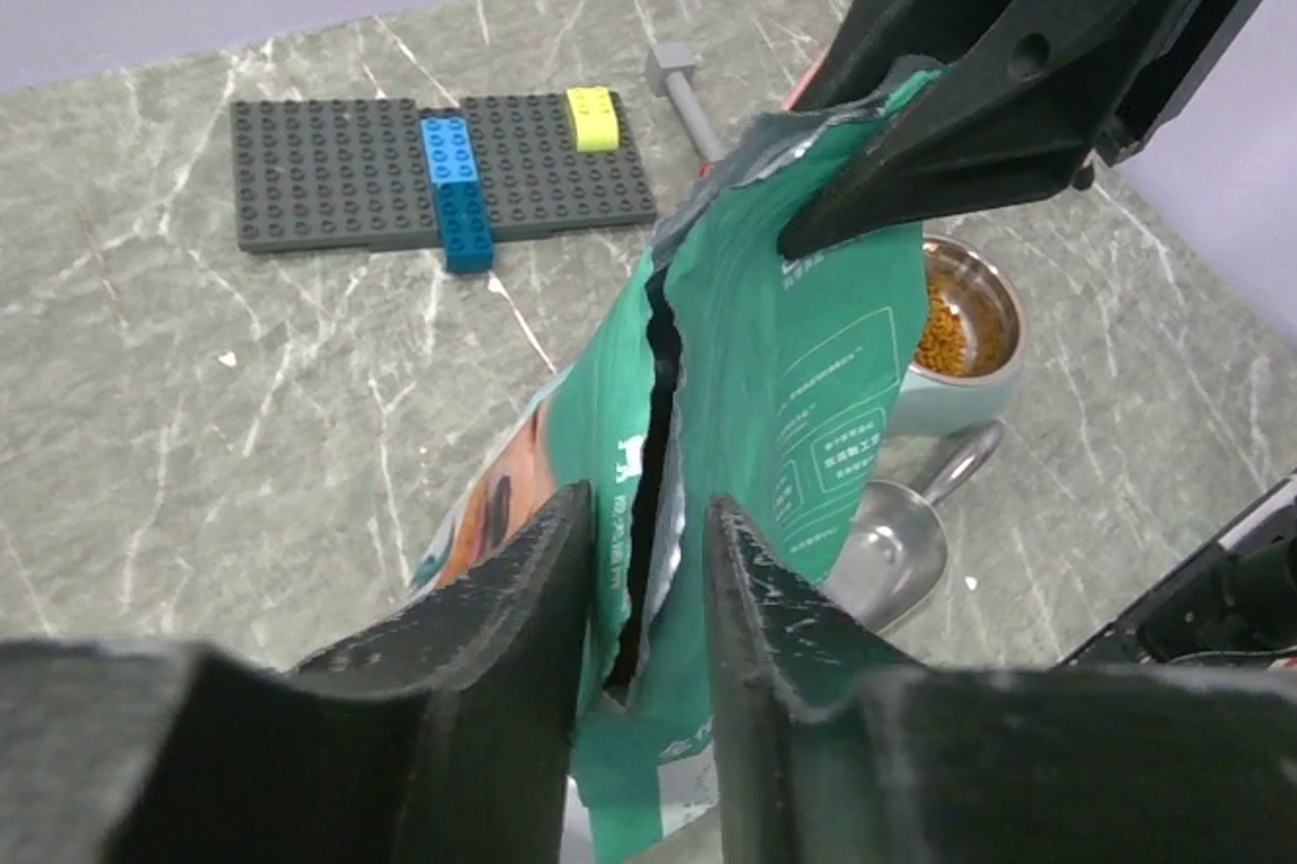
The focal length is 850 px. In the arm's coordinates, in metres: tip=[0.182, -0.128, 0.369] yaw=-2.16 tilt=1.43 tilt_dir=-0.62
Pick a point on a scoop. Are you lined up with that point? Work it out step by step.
Scoop: pixel (896, 552)
Where the gripper would land if it went straight down: (649, 507)
Offset right in the image: about 0.228 m
Offset up in the image: about 0.147 m, ignoring height (the point only appears below the landing spot because of the viewpoint)
Image right, in the arm's axes = (cos(yaw), sin(yaw)) = (cos(-2.16), sin(-2.16)) = (-0.556, -0.831)
Image up, in the arm's axes = (-sin(yaw), cos(yaw)) = (0.831, -0.556)
Move = offset right * image right + offset up * image up = 0.228 * (-0.556, -0.831) + 0.147 * (0.831, -0.556) = (-0.005, -0.271) m
Target = tip + move = (0.182, -0.128) + (-0.005, -0.271) = (0.177, -0.399) m
Length of the move = sqrt((-0.005)^2 + (-0.271)^2) = 0.271 m
Lined up (within 0.02 m)? 0.271 >= 0.02, so no
